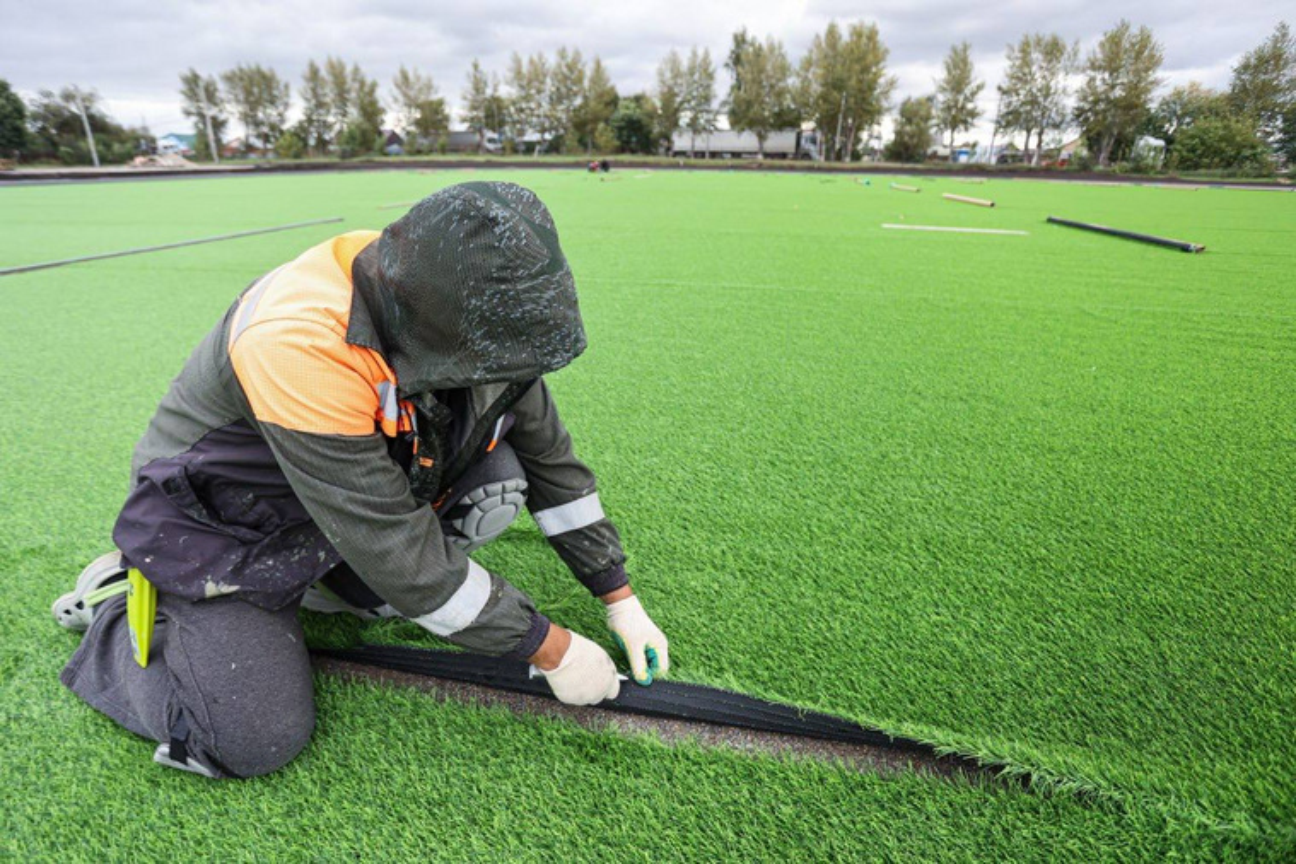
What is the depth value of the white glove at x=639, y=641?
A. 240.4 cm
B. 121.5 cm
B
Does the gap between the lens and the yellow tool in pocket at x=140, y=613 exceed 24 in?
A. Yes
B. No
A
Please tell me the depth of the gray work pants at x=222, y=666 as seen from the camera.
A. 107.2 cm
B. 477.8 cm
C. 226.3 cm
A
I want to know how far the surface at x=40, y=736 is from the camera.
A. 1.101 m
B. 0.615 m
A
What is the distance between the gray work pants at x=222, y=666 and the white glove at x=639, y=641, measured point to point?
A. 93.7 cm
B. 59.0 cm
B
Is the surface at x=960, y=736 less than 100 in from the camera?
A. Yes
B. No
A
